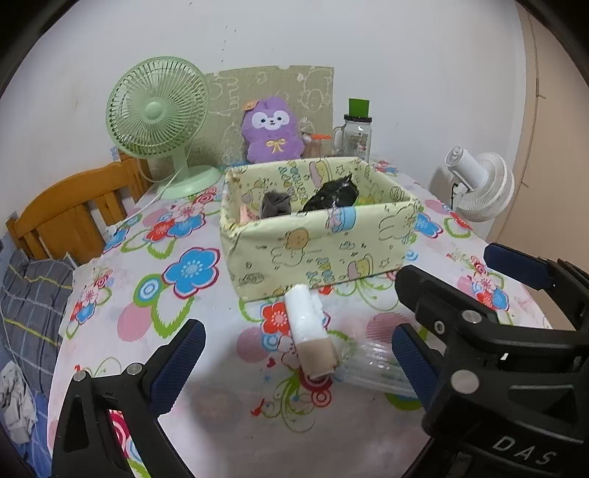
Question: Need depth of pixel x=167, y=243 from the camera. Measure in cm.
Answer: 32.2 cm.

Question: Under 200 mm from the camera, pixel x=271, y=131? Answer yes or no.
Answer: No.

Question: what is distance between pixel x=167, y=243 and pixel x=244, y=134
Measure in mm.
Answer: 339 mm.

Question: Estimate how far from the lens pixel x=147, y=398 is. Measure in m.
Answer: 0.054 m.

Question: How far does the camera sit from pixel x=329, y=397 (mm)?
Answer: 161 mm.

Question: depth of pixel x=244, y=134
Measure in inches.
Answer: 19.4 in.

